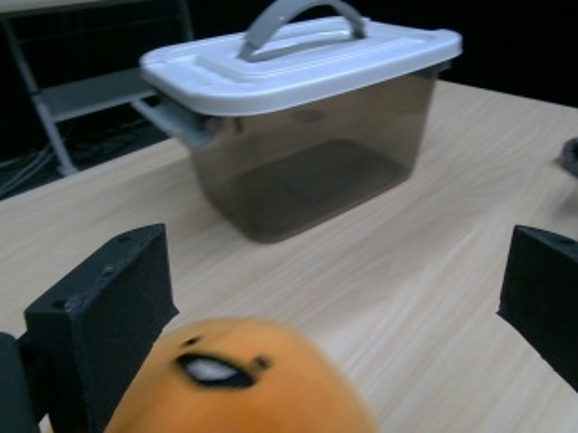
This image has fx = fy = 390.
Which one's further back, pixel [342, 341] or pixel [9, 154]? Pixel [9, 154]
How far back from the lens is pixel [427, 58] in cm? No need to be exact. 30cm
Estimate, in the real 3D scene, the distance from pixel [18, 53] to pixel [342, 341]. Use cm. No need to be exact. 193cm
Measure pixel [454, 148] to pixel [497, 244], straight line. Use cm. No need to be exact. 17cm
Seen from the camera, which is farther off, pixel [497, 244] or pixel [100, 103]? Pixel [100, 103]
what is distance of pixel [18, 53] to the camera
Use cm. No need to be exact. 162cm
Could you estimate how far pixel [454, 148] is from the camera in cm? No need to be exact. 44cm
